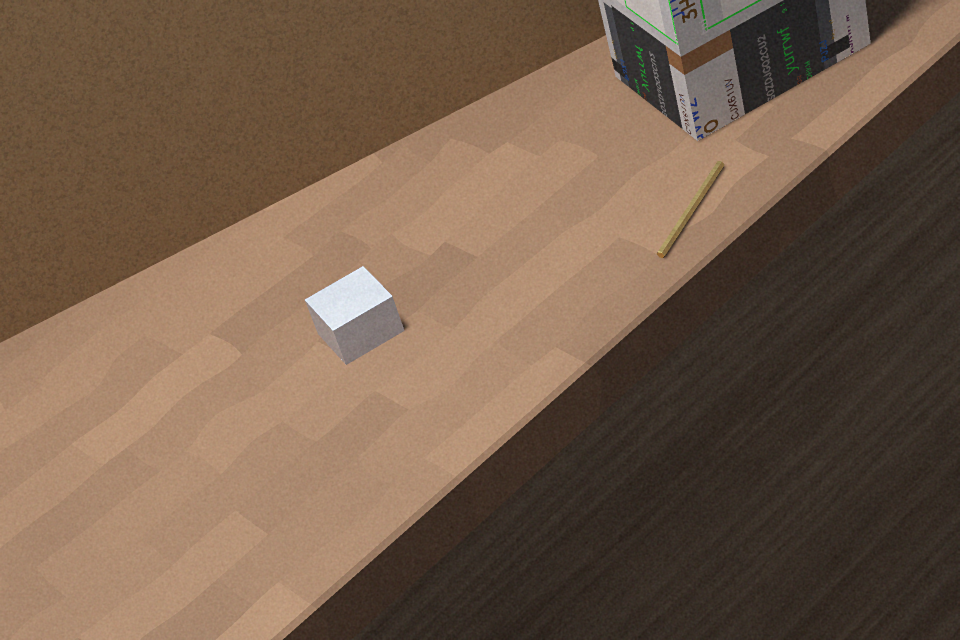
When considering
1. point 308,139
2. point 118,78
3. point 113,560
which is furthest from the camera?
point 308,139

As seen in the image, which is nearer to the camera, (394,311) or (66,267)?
(394,311)

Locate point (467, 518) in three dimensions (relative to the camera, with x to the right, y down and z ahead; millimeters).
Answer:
(-5, 76, 786)

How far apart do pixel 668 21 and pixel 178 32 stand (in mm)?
204

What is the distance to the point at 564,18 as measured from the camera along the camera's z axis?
37.15 inches

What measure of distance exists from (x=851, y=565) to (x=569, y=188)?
2.303 feet

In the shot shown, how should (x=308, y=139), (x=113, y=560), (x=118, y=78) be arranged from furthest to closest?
1. (x=308, y=139)
2. (x=118, y=78)
3. (x=113, y=560)

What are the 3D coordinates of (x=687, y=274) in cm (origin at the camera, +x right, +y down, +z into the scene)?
(8.4, -1.8, 82.7)

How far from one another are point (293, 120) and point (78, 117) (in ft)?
0.32

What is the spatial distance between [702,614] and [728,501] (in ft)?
0.36

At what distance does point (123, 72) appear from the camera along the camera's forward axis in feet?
2.80

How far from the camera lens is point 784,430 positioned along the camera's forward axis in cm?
161.4

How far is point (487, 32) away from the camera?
3.044ft

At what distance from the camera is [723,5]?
85.3cm

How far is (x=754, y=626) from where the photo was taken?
1482 mm

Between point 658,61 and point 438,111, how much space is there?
0.372ft

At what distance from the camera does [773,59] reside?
2.898 ft

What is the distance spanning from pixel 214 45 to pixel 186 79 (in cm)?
1.9

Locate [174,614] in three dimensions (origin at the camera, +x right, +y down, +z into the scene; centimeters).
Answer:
(-11.3, 10.8, 75.6)

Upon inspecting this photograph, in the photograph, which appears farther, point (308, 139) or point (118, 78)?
point (308, 139)

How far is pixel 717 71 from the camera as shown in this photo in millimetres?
871

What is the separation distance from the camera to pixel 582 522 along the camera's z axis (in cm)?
159.2
